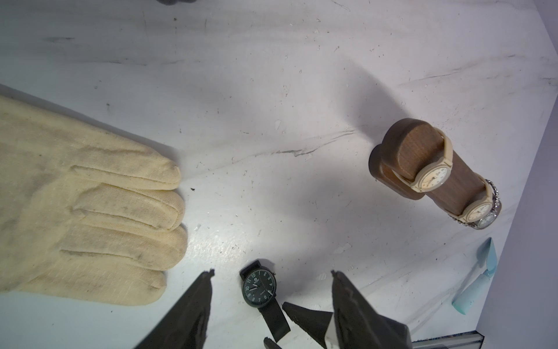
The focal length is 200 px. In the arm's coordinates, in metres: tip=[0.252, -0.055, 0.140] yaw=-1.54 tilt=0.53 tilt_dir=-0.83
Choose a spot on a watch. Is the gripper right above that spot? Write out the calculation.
Watch: at (258, 286)
Where the gripper would land: (227, 208)
Error right in the image ≈ 0.030 m
Error up in the image ≈ -0.088 m
Image right, in the arm's axes = (cos(yaw), sin(yaw)) = (cos(-1.54), sin(-1.54)) = (0.031, -1.000)
Image up, in the arm's axes = (-sin(yaw), cos(yaw)) = (1.000, 0.031)
Move = error right · image right + error up · image up = 0.030 · (0.031, -1.000) + (-0.088) · (1.000, 0.031) = (-0.087, -0.033) m
New position = tip + move = (0.252, -0.055) + (-0.087, -0.033) = (0.165, -0.088) m
Length of the move = √((-0.087)² + (-0.033)²) = 0.093 m
Lined up (within 0.02 m)? 0.093 ≥ 0.02, so no
